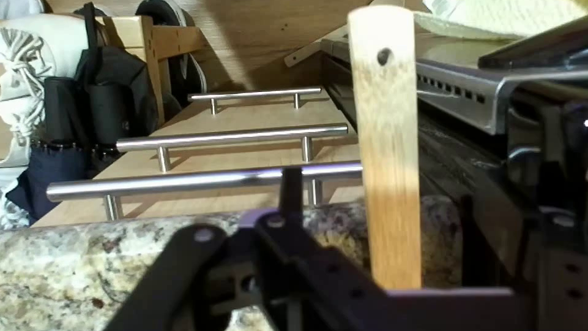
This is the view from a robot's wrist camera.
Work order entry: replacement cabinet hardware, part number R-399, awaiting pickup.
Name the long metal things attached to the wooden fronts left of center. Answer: Drawer handles
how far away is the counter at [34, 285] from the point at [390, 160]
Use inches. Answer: About 6.4 in, straight-line.
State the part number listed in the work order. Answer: The part number listed is R-399.
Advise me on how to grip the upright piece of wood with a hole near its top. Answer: Close the gripper across its narrow sides, below the hole, and squeeze gently.
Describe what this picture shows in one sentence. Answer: A dark gripper reaches over a speckled stone countertop in front of wooden drawers with metal bar handles, with a flat wooden utensil handle standing upright and a dark appliance on the right.
